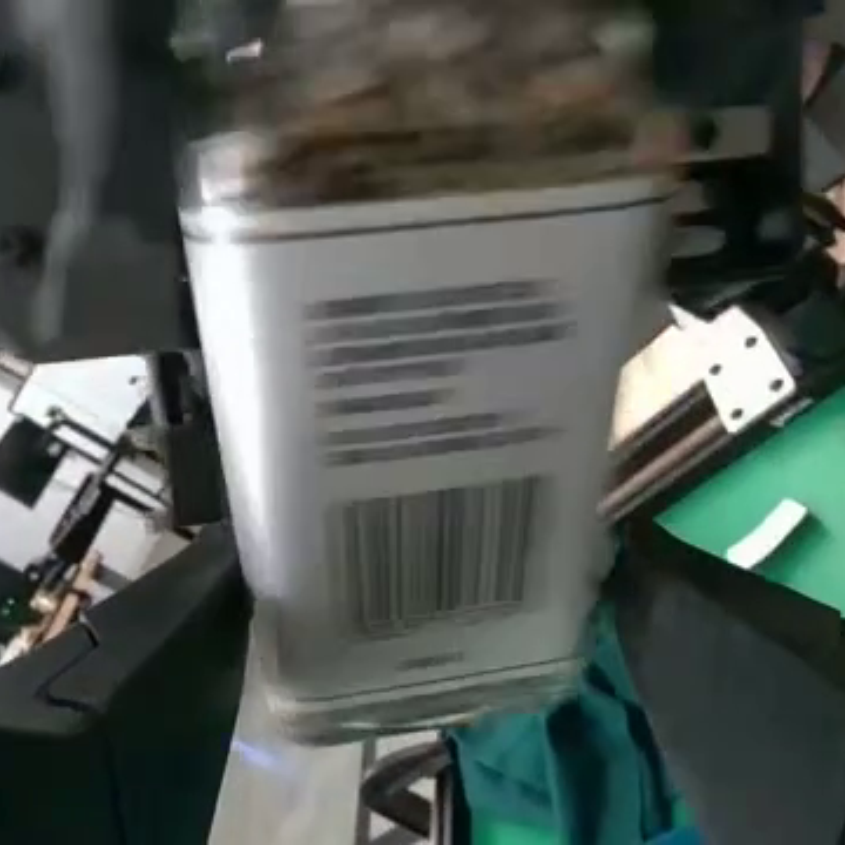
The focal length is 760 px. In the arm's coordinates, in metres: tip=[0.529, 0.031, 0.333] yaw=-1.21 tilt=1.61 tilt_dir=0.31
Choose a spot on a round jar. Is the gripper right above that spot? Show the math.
Round jar: at (421, 470)
Where the gripper would land: right of the picture
Offset right in the picture ≈ 0.015 m, ignoring height (the point only appears left of the landing spot because of the viewpoint)
Offset up in the picture ≈ -0.023 m
Picture right, in the arm's axes = (cos(yaw), sin(yaw)) = (cos(-1.21), sin(-1.21)) = (0.353, -0.936)
Picture up, in the arm's axes = (-sin(yaw), cos(yaw)) = (0.936, 0.353)
Move = offset right × picture right + offset up × picture up = 0.015 × (0.353, -0.936) + (-0.023) × (0.936, 0.353) = (-0.016, -0.022) m
New position = tip + move = (0.529, 0.031) + (-0.016, -0.022) = (0.513, 0.009) m
Length of the move = √((-0.016)² + (-0.022)²) = 0.027 m
Lined up (within 0.02 m)? 0.027 ≥ 0.02, so no
